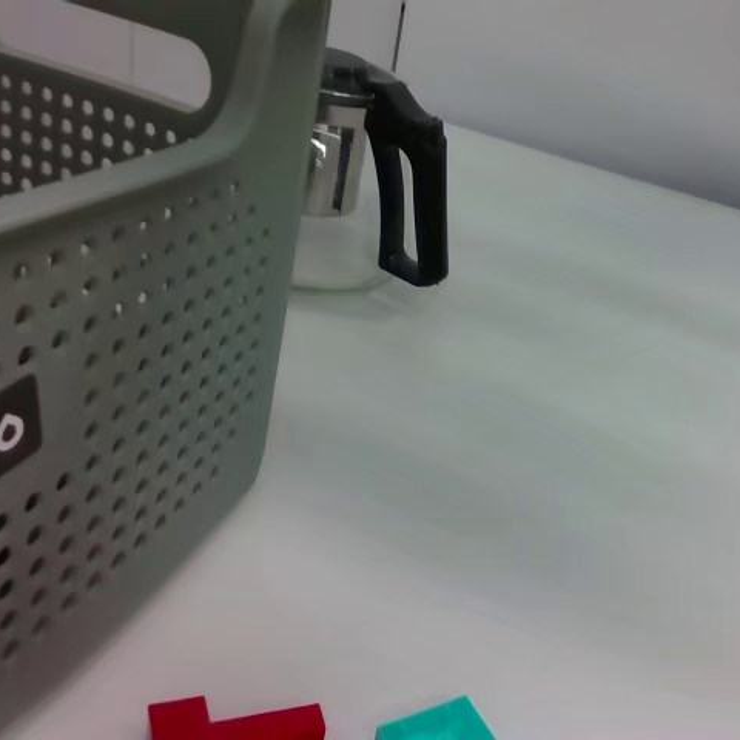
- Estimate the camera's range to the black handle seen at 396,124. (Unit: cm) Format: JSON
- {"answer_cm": 48.6}
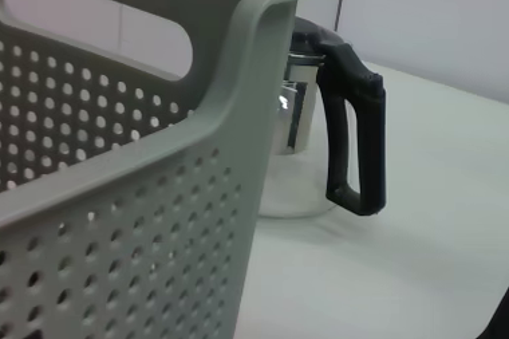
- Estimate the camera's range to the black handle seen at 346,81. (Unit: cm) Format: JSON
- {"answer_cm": 49.5}
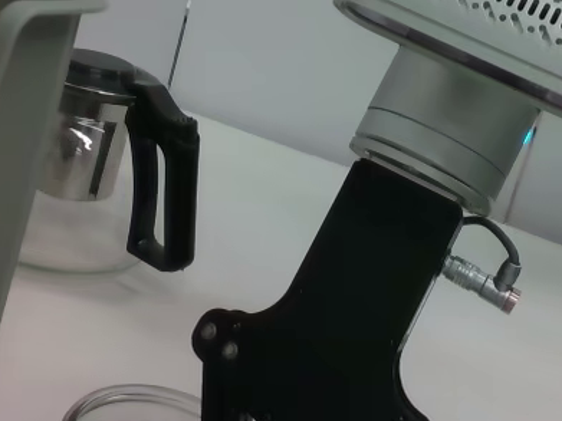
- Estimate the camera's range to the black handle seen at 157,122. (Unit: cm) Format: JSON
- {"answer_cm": 49.7}
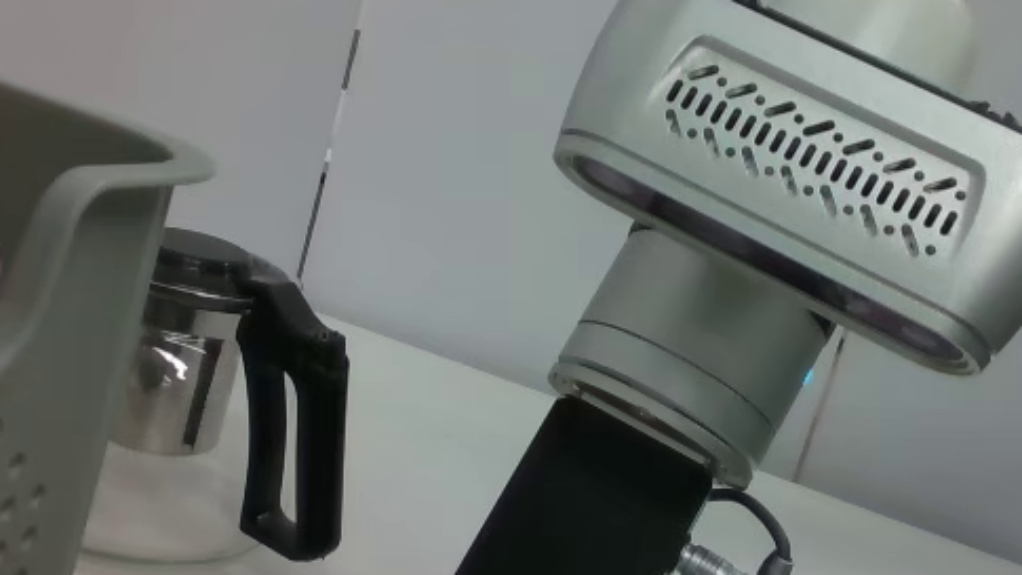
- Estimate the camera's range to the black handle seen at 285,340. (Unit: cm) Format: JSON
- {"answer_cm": 48.7}
